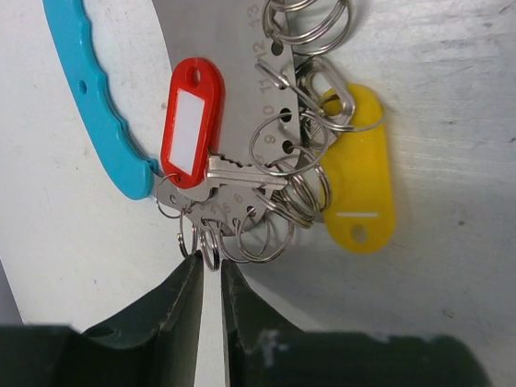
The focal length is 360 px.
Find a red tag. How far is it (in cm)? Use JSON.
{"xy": [197, 87], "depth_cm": 11.5}
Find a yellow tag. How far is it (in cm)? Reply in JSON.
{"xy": [358, 216], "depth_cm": 10.8}
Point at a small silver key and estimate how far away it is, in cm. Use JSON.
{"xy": [223, 172], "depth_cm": 12.2}
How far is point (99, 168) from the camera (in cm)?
20.0
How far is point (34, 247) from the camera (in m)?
0.317
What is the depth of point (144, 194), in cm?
17.4
